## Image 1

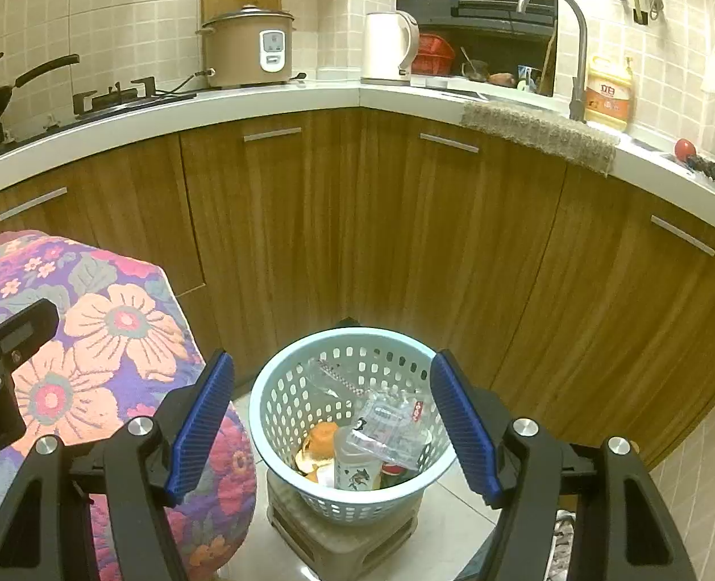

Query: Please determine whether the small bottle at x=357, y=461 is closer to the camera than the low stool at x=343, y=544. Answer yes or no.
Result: yes
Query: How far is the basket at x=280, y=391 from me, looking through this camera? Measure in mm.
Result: 468 millimetres
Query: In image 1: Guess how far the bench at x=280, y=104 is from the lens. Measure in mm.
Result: 628 millimetres
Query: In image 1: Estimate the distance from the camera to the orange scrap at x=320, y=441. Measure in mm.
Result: 547 millimetres
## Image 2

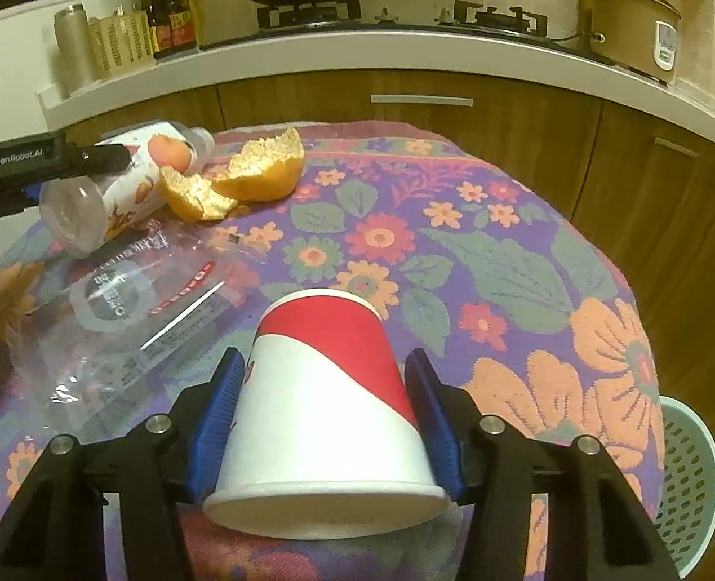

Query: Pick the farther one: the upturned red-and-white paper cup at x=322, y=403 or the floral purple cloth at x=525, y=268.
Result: the floral purple cloth
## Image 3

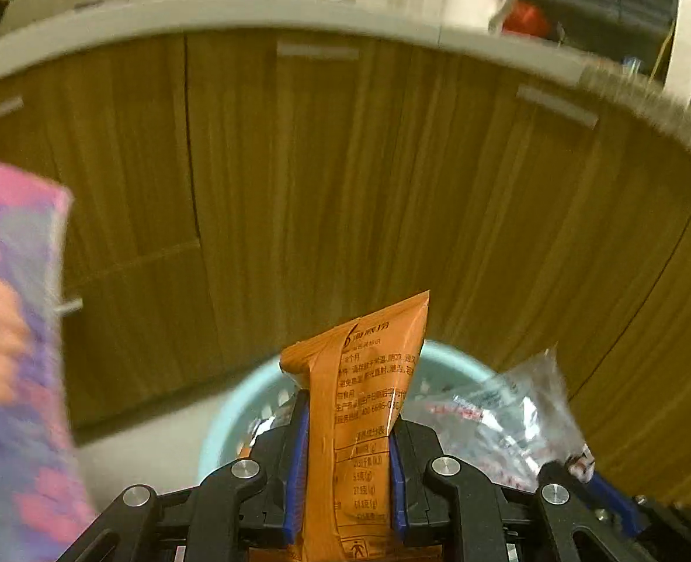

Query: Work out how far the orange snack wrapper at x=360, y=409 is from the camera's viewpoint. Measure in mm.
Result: 96 millimetres
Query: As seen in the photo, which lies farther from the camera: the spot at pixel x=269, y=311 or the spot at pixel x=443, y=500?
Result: the spot at pixel x=269, y=311
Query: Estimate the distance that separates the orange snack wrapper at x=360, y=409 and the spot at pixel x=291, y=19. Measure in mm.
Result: 521 millimetres
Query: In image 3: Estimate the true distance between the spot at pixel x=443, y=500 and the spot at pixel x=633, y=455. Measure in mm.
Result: 640 millimetres
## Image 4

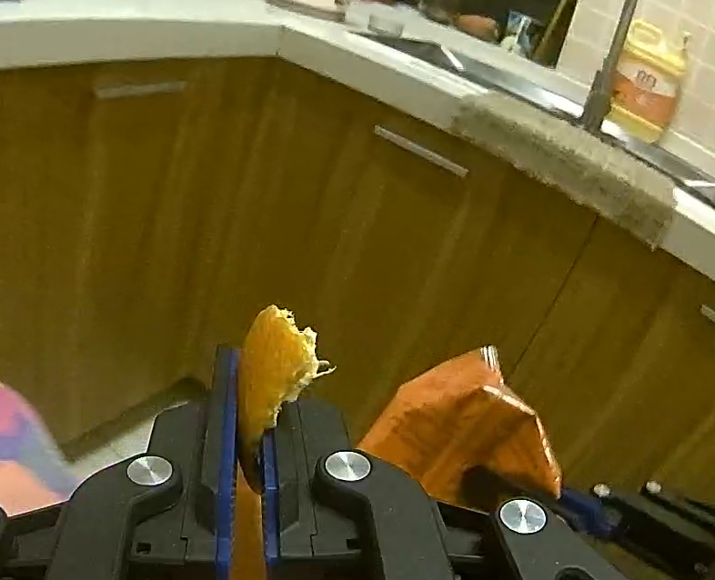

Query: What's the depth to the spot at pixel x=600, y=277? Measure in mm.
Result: 663 millimetres
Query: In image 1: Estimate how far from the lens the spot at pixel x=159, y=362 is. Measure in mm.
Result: 213 millimetres
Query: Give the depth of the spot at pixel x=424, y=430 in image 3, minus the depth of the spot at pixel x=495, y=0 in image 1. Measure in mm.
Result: -768 millimetres
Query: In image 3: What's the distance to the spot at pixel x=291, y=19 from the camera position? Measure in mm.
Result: 408 millimetres
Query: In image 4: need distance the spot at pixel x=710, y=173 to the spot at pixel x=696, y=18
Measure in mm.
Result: 322 millimetres
